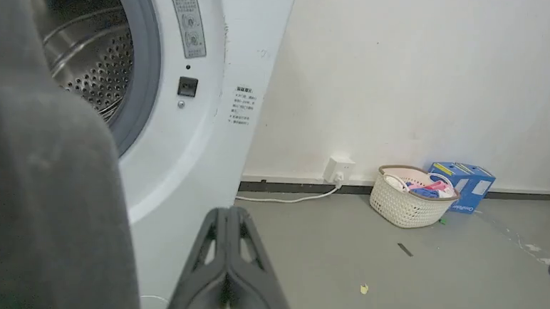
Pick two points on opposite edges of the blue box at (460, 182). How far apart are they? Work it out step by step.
Actual size ≈ 20.5 cm
Edges: (456, 211), (463, 163)
Size in the image = √((463 − 456)² + (211 − 163)²) = 49 px
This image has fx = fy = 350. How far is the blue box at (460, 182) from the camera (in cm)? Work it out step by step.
Depth = focal length × actual size ÷ size in the image = 350 × 20.5 ÷ 49 = 146.4 cm
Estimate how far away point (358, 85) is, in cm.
111.4
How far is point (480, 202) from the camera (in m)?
1.65
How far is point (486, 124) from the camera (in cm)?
139.4
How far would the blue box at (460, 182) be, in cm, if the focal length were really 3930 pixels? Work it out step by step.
Depth = focal length × actual size ÷ size in the image = 3930 × 20.5 ÷ 49 = 1644.2 cm
